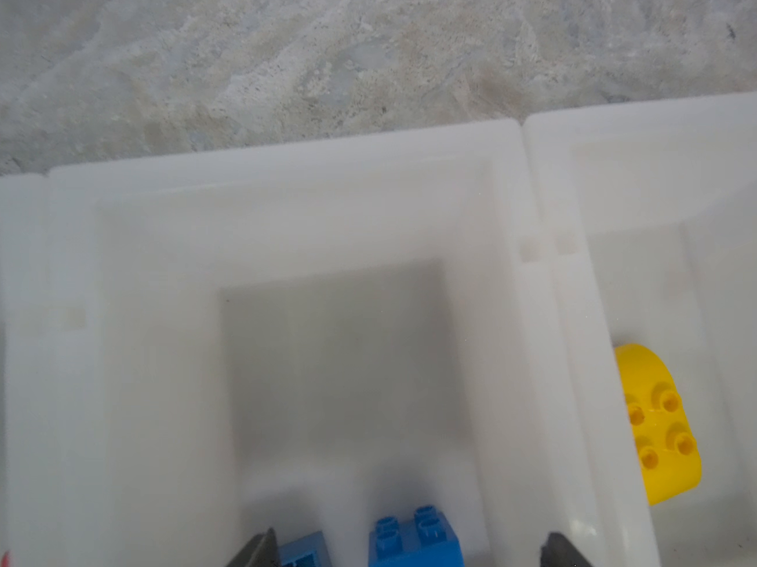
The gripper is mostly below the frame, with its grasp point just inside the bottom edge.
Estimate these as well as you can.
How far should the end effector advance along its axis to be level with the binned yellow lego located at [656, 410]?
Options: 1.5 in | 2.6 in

2.6 in

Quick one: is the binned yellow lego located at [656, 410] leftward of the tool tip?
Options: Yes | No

No

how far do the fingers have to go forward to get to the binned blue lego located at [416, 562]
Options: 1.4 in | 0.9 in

0.9 in

